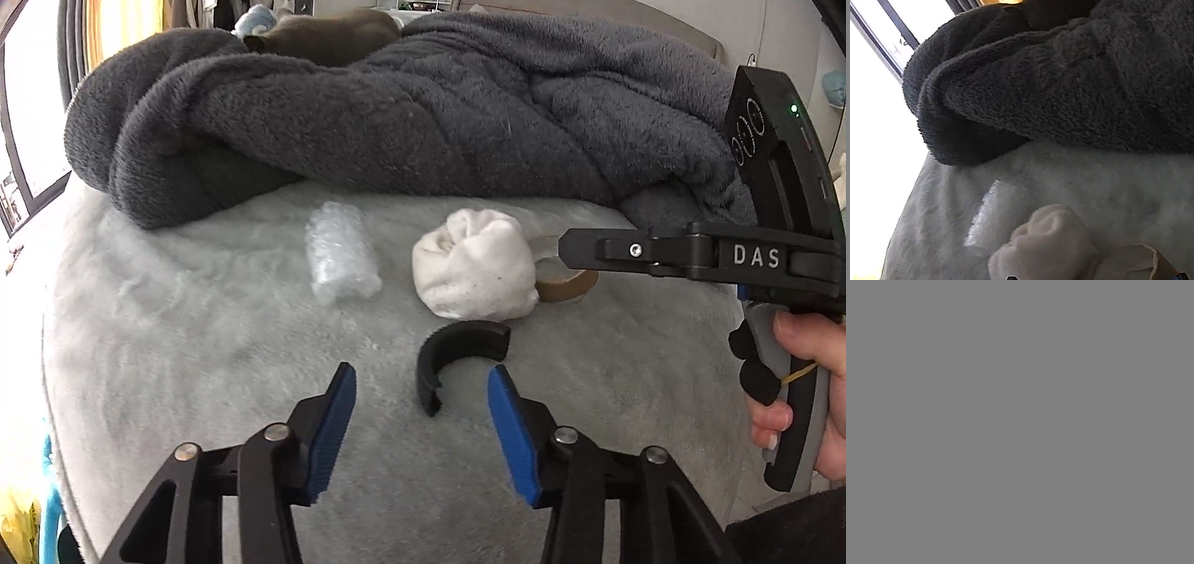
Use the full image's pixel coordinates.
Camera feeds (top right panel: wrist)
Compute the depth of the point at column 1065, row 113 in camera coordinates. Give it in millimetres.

238 millimetres

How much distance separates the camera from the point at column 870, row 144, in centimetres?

168.3 centimetres

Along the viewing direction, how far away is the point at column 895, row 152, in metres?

1.861 metres

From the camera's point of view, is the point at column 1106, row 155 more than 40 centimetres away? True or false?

False

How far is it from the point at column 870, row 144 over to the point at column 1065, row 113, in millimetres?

1743 millimetres

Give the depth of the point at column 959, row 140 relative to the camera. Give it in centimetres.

35.7 centimetres

